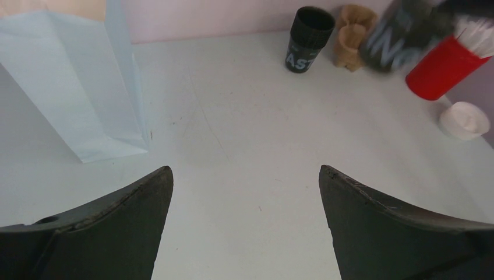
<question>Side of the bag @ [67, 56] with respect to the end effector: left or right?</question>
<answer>left</answer>
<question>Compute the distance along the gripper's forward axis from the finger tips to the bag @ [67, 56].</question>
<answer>~6.3 in</answer>
